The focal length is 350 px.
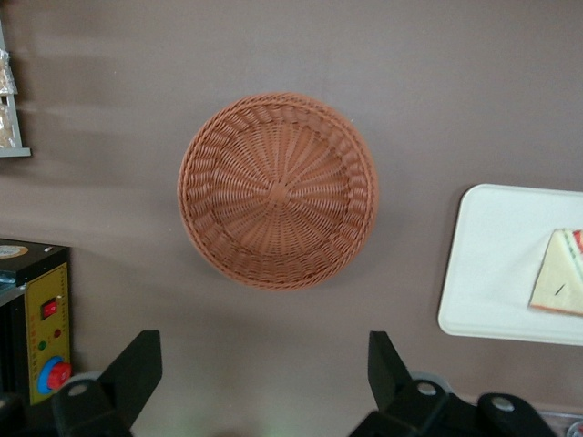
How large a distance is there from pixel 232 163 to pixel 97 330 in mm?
394

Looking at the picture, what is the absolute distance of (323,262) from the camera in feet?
1.817

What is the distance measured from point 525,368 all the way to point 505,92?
0.483 metres

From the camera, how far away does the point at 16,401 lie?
10.8 centimetres

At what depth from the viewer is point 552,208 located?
56.6cm

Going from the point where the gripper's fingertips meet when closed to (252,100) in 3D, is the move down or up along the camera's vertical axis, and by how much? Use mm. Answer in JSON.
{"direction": "up", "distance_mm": 221}

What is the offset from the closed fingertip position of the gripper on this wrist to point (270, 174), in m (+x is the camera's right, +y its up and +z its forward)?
(-0.025, 0.129, 0.387)

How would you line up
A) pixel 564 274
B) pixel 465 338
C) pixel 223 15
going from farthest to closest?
pixel 465 338 > pixel 564 274 > pixel 223 15

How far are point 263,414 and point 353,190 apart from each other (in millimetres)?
458

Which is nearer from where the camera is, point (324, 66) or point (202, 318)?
point (324, 66)

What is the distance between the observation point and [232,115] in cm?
49.3

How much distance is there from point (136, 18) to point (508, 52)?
1.801 feet

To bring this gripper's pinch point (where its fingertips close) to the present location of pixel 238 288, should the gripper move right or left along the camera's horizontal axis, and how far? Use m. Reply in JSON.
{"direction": "left", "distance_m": 0.084}

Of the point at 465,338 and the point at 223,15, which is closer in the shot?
the point at 223,15

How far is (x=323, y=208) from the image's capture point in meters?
0.561

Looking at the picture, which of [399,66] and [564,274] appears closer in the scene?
[399,66]

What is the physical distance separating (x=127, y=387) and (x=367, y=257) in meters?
0.507

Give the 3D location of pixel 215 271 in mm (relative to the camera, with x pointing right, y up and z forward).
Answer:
(-134, -83, 603)

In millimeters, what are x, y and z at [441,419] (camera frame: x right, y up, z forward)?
(40, -53, 95)

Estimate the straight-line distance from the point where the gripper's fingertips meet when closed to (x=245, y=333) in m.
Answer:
0.494

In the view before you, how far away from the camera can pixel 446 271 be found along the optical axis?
595 mm

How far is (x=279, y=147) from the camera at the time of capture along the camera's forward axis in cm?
54.1

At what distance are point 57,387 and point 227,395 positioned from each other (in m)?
0.287

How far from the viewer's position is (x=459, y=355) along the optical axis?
633 mm

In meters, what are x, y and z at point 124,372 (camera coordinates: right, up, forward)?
(-0.056, -0.049, 0.116)

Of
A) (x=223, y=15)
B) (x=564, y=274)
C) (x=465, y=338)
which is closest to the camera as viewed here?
(x=223, y=15)

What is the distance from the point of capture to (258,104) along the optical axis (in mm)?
485
